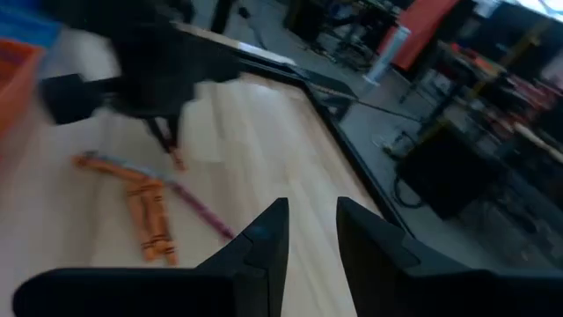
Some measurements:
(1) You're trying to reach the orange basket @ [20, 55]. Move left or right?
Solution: From what I can see, left.
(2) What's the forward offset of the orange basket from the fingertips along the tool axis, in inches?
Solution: Around 8.8in forward.
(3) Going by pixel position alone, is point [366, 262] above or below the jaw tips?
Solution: In the photo, point [366, 262] is below the jaw tips.
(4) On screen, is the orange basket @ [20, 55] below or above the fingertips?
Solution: In the shot, the orange basket @ [20, 55] is above the fingertips.
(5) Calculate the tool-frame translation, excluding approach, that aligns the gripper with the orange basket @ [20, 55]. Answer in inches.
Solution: Go 11.4in left and 2.1in up.
